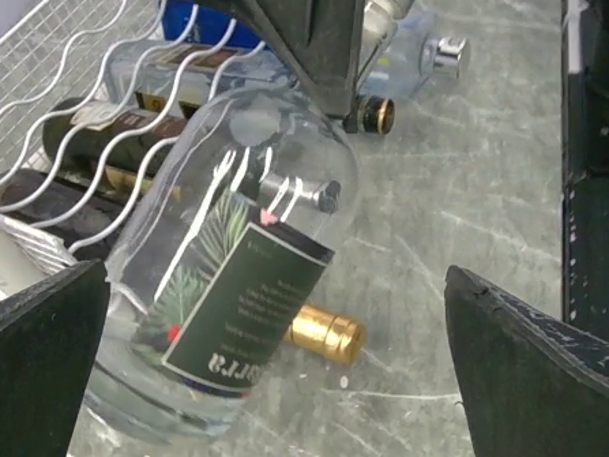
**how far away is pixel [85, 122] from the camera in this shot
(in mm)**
about 493 millimetres

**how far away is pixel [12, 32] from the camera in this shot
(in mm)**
about 776 millimetres

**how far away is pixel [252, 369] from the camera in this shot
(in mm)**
about 261 millimetres

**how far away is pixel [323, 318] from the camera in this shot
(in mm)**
about 372 millimetres

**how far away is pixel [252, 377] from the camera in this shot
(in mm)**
about 265 millimetres

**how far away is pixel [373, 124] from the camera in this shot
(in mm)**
about 458 millimetres

